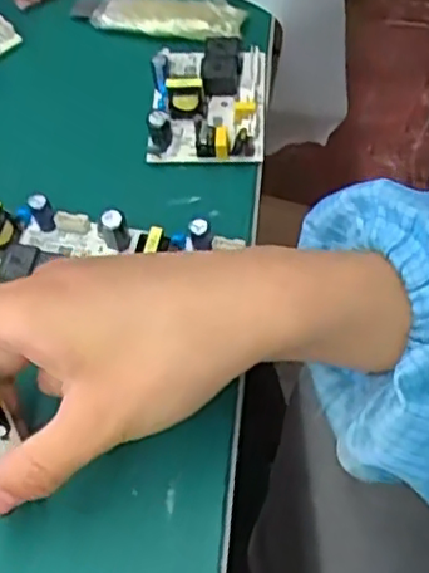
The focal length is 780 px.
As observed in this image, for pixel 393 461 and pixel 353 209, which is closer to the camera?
pixel 393 461

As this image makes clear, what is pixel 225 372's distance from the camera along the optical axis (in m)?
0.284

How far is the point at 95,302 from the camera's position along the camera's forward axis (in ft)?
0.928

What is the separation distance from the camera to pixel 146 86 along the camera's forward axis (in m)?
0.468

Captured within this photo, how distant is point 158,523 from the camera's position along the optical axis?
328mm

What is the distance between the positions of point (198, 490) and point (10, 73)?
289 mm

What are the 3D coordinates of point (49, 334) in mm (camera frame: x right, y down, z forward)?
(-58, 17, 282)

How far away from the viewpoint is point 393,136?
150.6 centimetres

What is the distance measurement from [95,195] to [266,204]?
756 mm

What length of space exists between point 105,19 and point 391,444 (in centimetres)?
31.9

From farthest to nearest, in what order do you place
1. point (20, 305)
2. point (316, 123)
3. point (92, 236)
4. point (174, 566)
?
point (316, 123)
point (92, 236)
point (174, 566)
point (20, 305)

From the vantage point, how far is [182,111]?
425mm

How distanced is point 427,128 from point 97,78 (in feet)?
3.618

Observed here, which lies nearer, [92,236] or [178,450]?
[178,450]

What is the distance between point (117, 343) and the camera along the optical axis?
0.911 feet

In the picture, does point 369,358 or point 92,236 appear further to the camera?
point 92,236

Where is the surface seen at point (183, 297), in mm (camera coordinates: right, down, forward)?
(-11, 4, 281)

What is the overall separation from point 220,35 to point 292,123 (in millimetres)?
255

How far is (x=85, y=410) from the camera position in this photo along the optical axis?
0.282 m

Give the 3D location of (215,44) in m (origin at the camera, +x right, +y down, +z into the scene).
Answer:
(0.000, -0.139, 0.442)

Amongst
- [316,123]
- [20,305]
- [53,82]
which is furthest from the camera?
[316,123]

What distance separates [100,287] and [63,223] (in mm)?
120

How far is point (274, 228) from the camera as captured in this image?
1214 mm
